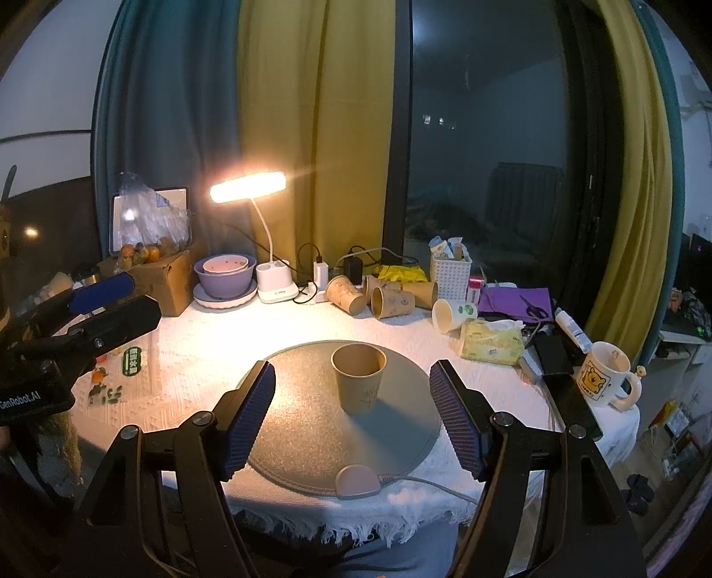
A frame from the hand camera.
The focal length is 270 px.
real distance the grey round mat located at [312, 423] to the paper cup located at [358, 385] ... 9.1 centimeters
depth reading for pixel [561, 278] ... 93.9 centimeters
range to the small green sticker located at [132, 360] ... 39.0 centimeters
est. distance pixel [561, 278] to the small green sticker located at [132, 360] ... 145.3 centimeters
